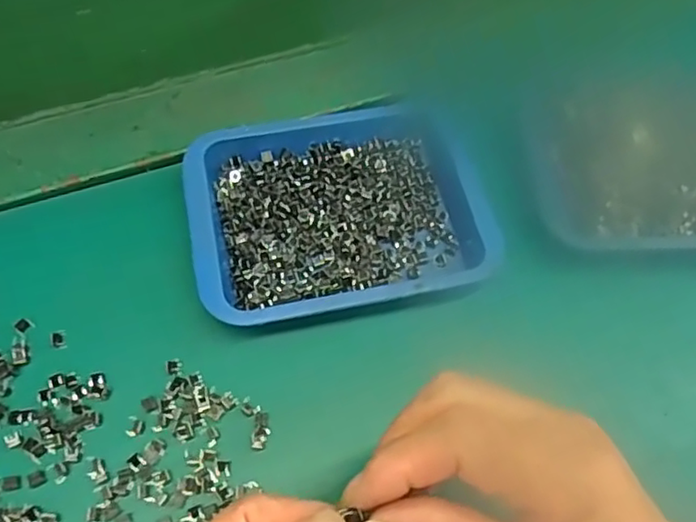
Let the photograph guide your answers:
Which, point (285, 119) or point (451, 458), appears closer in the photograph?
point (451, 458)

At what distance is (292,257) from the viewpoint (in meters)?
0.339

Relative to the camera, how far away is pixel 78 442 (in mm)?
296

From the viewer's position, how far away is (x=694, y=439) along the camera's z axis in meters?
0.318

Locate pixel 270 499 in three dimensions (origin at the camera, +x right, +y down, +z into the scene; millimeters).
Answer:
(-26, 78, 208)

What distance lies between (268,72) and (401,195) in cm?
11.2

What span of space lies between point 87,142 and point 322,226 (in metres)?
0.146

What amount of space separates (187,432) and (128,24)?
10.78 inches

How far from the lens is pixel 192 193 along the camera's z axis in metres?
0.337

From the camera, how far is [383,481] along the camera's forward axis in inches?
7.69

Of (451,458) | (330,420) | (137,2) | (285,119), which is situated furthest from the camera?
(137,2)

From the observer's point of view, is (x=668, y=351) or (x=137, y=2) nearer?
(x=668, y=351)

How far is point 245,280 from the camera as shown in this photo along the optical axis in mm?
331

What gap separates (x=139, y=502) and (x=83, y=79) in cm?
26.3

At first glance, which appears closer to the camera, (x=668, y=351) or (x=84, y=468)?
(x=84, y=468)

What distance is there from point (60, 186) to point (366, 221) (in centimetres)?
17.2

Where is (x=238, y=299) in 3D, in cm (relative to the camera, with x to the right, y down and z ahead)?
(-5.6, 2.0, 32.7)

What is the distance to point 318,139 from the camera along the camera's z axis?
369 mm

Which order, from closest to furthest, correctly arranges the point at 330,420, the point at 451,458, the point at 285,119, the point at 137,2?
the point at 451,458 → the point at 330,420 → the point at 285,119 → the point at 137,2

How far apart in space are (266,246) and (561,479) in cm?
20.1

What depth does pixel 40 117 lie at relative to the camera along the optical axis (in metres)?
0.381

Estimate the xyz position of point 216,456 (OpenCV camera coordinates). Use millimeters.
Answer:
(-61, 91, 296)

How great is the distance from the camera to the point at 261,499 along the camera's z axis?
0.208m
